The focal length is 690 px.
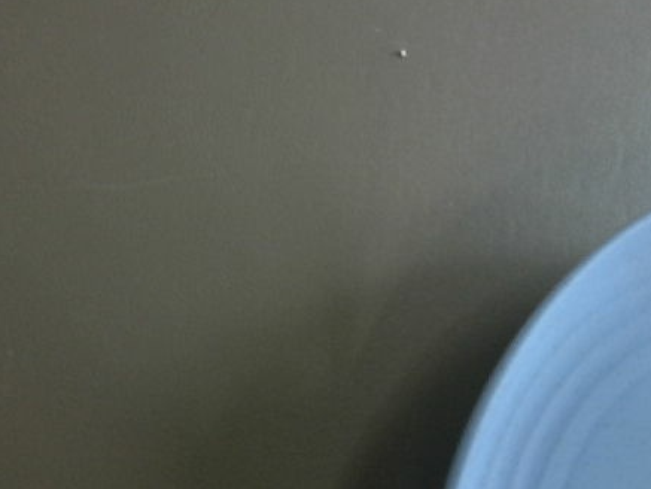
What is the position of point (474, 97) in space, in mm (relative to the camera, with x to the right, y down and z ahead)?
(43, -42, 199)

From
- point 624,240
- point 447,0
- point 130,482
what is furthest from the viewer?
point 447,0

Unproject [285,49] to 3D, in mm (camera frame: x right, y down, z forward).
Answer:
(-10, -51, 186)

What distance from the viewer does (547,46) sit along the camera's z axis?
209 millimetres

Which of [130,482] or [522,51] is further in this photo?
[522,51]

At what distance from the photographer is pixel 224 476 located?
0.537 ft

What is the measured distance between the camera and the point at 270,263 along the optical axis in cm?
17.6

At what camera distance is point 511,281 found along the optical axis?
192 millimetres

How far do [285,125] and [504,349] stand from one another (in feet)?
0.277

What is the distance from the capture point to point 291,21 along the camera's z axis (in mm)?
188

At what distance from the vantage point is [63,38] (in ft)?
0.564

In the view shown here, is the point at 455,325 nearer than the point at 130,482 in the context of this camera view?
No

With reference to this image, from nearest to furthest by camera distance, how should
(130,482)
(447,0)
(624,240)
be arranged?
(130,482) < (624,240) < (447,0)

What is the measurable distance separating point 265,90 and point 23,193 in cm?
6.3

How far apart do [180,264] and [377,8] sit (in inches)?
3.53

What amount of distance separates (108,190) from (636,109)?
158 mm

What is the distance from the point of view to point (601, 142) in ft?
0.683

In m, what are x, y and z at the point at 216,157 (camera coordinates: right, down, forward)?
(-0.027, -0.022, 0.177)

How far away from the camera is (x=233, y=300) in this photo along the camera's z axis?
172 mm

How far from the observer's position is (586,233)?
7.92 inches

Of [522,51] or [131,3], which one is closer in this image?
[131,3]

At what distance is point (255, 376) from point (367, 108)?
0.254 feet

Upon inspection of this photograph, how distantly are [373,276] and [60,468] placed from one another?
0.086 metres
